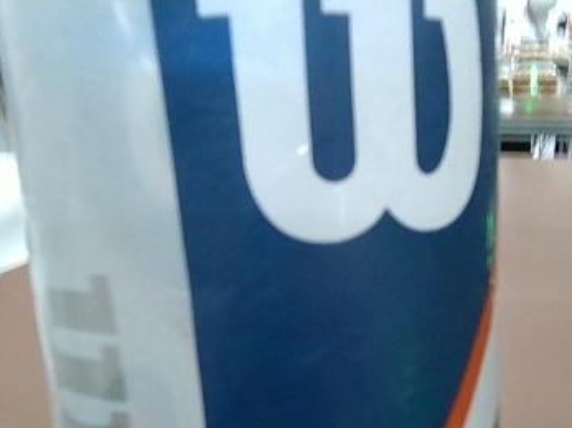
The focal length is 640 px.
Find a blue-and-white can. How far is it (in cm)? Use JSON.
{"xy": [314, 292], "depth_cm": 7.3}
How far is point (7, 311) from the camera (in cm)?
63.3
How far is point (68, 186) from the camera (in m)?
0.07
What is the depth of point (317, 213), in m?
0.07
